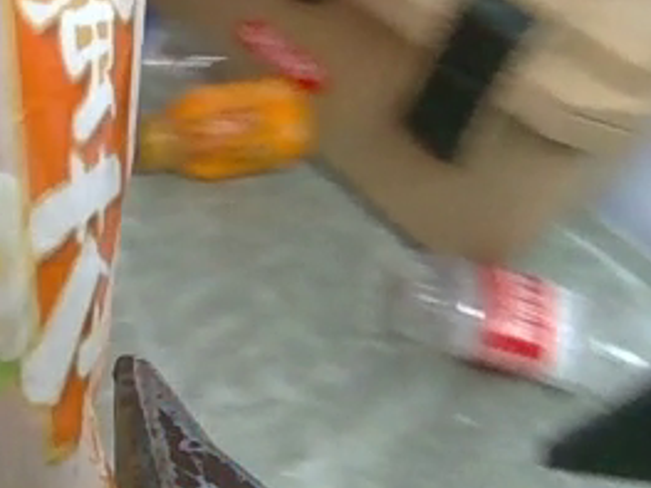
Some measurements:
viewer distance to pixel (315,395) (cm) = 66.1
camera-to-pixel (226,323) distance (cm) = 67.3
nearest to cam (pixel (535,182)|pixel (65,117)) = pixel (65,117)
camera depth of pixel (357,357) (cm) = 69.6
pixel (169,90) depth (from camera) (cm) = 77.5
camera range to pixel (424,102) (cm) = 69.6
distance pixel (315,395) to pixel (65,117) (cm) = 60.0
